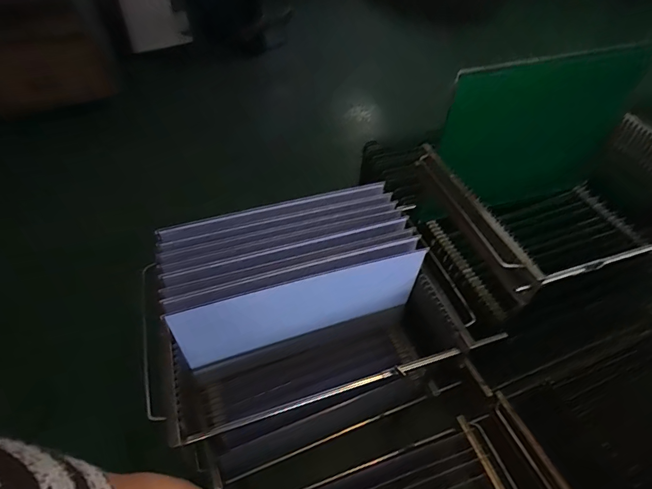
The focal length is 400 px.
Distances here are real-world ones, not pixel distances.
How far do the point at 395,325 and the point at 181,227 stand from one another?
50.3 cm

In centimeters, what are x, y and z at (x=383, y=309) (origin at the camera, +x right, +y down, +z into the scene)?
(12.6, 14.1, 87.5)

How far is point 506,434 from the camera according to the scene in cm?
89.8

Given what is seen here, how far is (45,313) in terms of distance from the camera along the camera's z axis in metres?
0.60

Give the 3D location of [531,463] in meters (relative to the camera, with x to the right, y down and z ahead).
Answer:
(0.445, 0.474, 0.867)

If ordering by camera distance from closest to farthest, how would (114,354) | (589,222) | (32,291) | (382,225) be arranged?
(32,291) < (114,354) < (382,225) < (589,222)

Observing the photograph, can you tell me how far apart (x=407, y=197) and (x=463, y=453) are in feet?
2.06

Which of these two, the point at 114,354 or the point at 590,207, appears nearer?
the point at 114,354

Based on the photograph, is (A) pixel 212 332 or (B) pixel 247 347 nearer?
(A) pixel 212 332

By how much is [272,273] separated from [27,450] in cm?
48.5

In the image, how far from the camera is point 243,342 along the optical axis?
78.2 cm

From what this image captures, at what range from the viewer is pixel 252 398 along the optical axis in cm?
83.6

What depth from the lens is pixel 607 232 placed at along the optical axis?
3.441 feet

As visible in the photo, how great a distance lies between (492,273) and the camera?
951 millimetres

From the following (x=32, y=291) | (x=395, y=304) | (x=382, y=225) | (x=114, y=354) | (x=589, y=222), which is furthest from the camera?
(x=589, y=222)

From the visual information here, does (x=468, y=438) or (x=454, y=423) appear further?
(x=454, y=423)

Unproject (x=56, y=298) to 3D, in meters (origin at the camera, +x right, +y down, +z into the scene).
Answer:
(-0.403, 0.081, 0.600)

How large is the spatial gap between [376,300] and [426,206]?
33.1cm

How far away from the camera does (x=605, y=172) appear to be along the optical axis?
1.12 metres

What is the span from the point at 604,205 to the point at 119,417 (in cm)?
129.5

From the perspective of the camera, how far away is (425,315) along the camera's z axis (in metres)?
0.87

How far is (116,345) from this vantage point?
681 mm

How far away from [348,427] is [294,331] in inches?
10.54
